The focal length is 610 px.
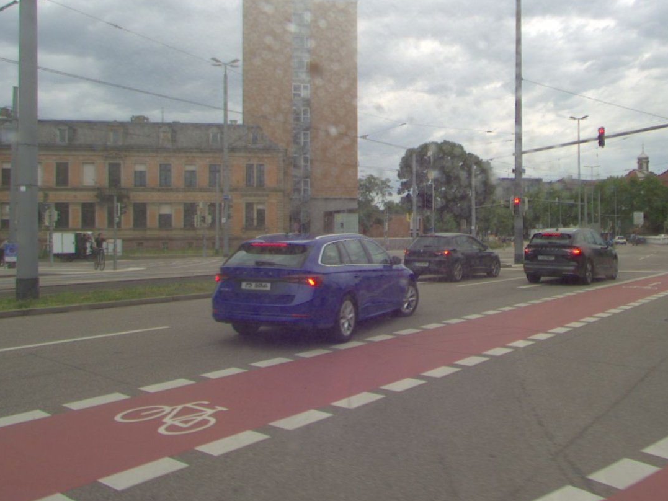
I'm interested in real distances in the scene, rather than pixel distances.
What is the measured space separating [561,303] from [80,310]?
9.63 metres

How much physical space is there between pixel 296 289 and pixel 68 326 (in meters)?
4.27

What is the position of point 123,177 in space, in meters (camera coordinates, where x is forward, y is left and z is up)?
(67.34, 22.44, 7.64)

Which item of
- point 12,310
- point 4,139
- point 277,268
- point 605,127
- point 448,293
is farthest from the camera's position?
point 4,139

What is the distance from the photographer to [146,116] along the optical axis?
73.2 meters

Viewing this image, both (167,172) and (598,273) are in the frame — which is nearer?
(598,273)

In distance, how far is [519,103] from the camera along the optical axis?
29.2 meters

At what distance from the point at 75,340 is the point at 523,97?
84.5ft

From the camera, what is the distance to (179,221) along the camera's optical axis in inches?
2672

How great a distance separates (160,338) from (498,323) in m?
5.36

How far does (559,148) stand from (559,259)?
13.1 meters

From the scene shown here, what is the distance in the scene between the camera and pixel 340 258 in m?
8.63

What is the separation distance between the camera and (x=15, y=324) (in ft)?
33.2

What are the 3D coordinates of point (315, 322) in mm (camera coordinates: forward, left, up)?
(7752, 217, -868)

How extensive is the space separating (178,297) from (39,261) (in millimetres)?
2768

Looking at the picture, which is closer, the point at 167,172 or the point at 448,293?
the point at 448,293

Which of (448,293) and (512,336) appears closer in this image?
(512,336)

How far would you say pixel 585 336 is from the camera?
28.9 ft

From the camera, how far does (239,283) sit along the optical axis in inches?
314

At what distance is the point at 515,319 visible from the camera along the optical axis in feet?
35.2

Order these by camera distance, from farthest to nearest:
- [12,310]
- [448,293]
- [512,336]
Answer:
[448,293] > [12,310] > [512,336]

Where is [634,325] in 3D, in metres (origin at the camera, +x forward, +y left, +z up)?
(9.79, -5.00, -1.20)

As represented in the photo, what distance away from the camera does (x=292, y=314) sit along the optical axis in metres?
7.62
